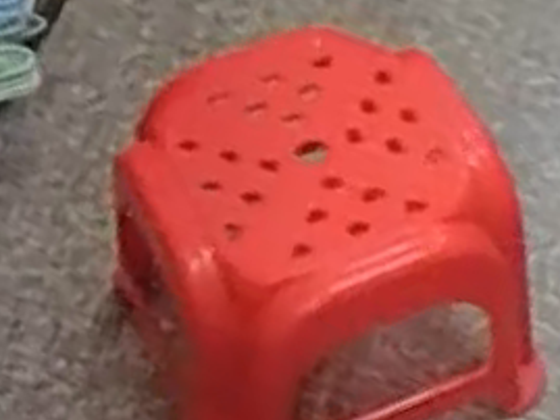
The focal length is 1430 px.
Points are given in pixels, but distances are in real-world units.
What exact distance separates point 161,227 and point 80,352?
214mm

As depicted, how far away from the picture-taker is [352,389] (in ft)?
3.491

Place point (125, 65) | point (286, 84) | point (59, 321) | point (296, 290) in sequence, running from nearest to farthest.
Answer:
point (296, 290) < point (286, 84) < point (59, 321) < point (125, 65)

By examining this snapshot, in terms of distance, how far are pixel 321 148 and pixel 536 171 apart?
31.0 centimetres

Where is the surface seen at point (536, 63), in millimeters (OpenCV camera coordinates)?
(224, -128, 1250)

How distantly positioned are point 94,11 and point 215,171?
438 millimetres

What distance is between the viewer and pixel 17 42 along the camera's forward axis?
1150mm

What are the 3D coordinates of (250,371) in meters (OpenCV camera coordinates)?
(-0.019, 0.106, 0.940)

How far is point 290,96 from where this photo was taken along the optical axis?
0.973 meters

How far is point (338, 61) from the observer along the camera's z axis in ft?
3.229

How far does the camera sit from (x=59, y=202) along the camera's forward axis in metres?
1.206

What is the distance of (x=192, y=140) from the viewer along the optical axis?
3.171ft

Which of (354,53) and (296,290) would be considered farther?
(354,53)

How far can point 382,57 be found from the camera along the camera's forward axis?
3.221 feet

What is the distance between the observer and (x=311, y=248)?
0.895 m

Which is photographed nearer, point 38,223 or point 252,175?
point 252,175

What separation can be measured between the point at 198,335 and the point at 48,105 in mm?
354

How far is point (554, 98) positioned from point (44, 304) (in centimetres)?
46.5

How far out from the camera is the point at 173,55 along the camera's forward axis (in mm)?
1284

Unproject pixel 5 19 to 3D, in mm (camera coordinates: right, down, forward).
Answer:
(-220, -152, 1161)

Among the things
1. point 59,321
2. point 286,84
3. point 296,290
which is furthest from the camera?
point 59,321

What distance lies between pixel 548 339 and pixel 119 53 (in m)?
0.464

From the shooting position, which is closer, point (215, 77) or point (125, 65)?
point (215, 77)
